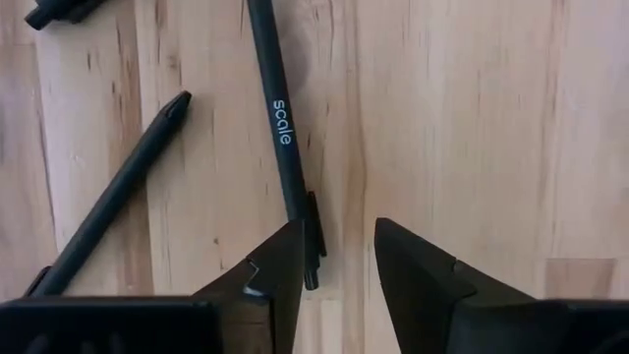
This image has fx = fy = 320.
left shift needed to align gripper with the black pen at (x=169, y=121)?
Yes
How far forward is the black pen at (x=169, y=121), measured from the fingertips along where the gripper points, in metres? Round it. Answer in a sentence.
Along where the gripper points, the separation between its tips and the black pen at (x=169, y=121) is 0.04 metres.
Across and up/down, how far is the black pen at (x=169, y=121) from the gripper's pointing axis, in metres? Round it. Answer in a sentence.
Aligning the claw with the black pen at (x=169, y=121) in the end effector's frame takes 0.07 metres to the left and 0.03 metres up.
